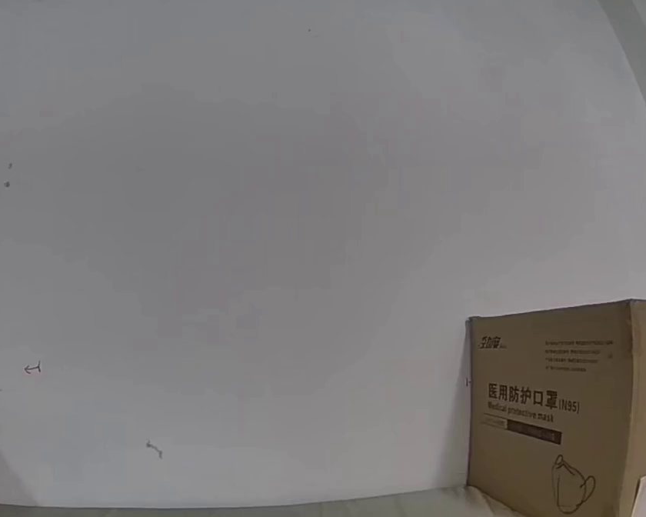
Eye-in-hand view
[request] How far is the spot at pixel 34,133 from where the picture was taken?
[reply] 108 cm
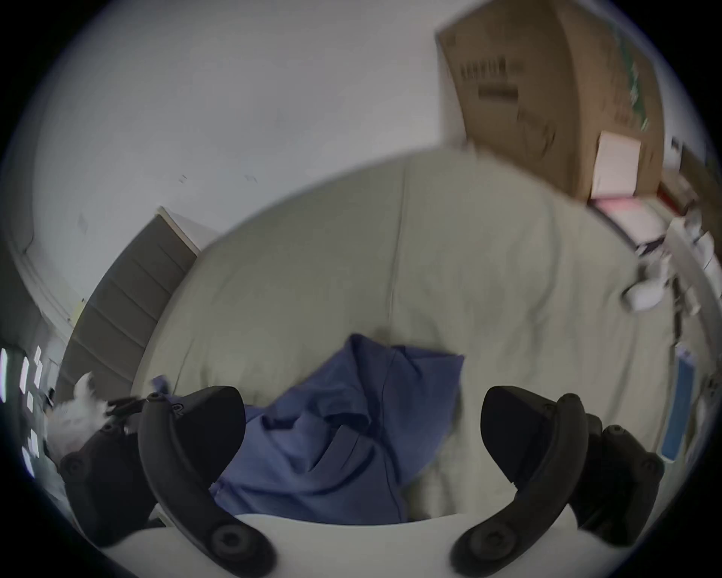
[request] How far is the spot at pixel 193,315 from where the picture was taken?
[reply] 47 cm
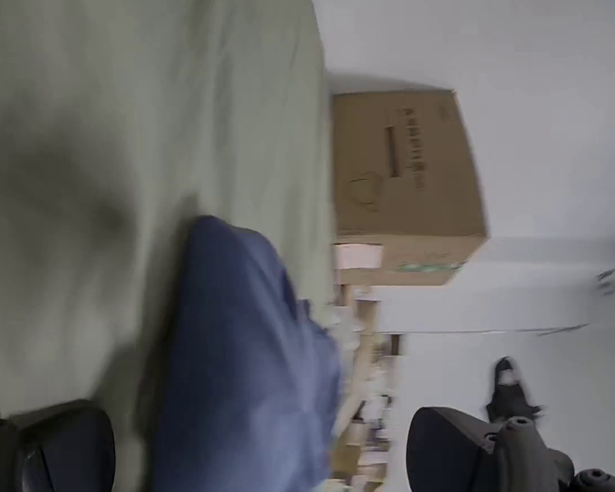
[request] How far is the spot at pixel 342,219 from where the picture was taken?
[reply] 97 cm
